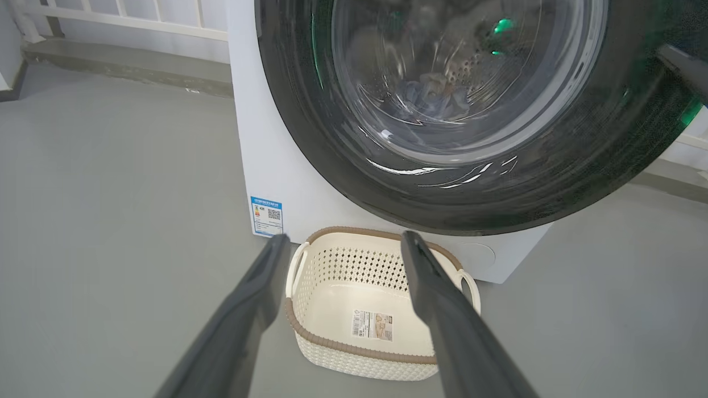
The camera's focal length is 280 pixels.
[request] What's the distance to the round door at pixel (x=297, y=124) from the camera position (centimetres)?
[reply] 40.6
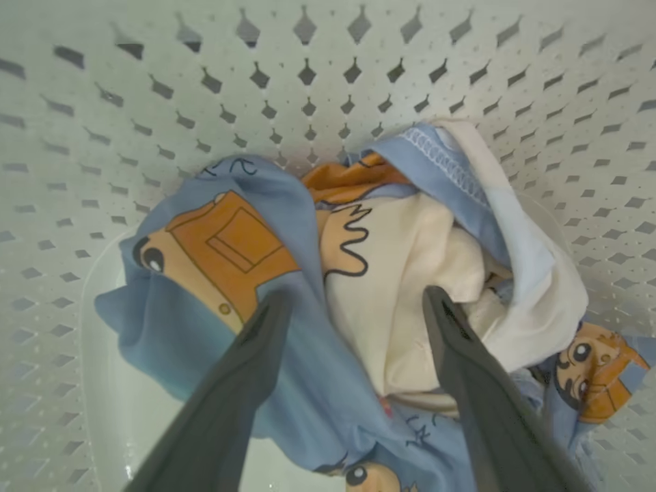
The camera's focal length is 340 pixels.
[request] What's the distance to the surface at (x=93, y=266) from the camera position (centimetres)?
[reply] 15.4
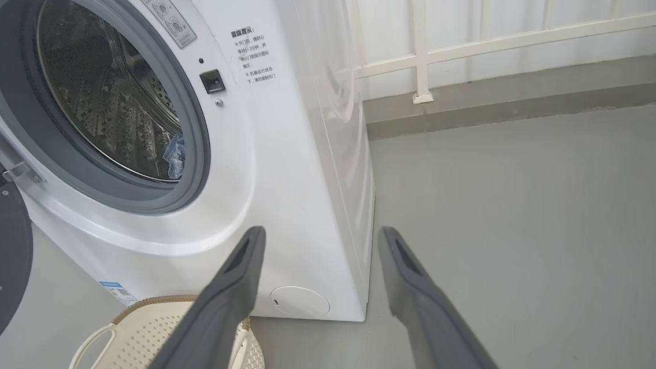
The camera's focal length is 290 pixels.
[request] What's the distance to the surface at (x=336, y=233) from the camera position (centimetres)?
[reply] 36.3
